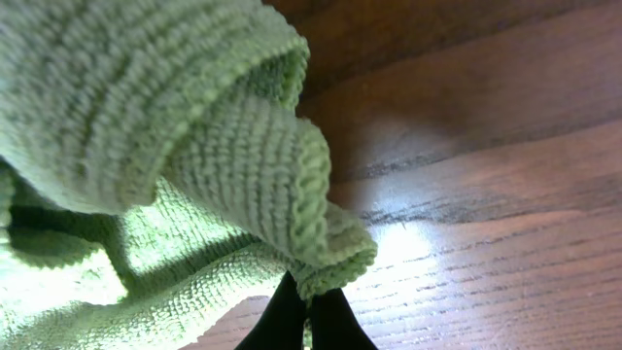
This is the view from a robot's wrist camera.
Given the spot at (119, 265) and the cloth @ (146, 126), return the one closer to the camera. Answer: the cloth @ (146, 126)
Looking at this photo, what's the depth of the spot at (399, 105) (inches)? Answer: 2.7 inches
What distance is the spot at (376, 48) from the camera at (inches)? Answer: 2.5 inches
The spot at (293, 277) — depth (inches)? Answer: 3.1 inches
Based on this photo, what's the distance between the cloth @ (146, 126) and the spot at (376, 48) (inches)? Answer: 1.8 inches
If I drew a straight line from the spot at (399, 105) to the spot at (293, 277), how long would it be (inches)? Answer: 1.9 inches
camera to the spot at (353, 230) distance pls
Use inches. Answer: 2.8 inches
